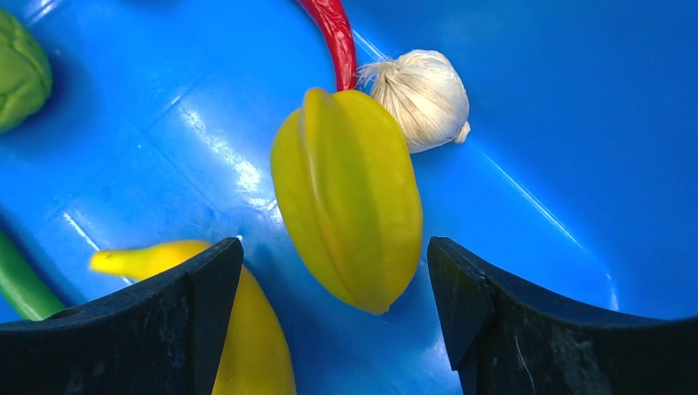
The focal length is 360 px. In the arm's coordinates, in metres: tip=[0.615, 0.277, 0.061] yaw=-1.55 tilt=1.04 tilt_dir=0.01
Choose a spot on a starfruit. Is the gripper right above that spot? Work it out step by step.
Starfruit: pixel (346, 197)
Going straight down, the gripper lands at: (335, 243)
Error right in the image ≈ 0.004 m
Error up in the image ≈ 0.015 m
Image right, in the arm's axes = (cos(yaw), sin(yaw)) = (cos(-1.55), sin(-1.55)) = (0.021, -1.000)
Image up, in the arm's axes = (-sin(yaw), cos(yaw)) = (1.000, 0.021)
Move = error right · image right + error up · image up = 0.004 · (0.021, -1.000) + 0.015 · (1.000, 0.021) = (0.015, -0.004) m
Goal = tip + move = (0.615, 0.277) + (0.015, -0.004) = (0.630, 0.273) m
Length of the move = √(0.015² + (-0.004)²) = 0.016 m
Lined up (within 0.02 m)? 0.016 < 0.02, so yes
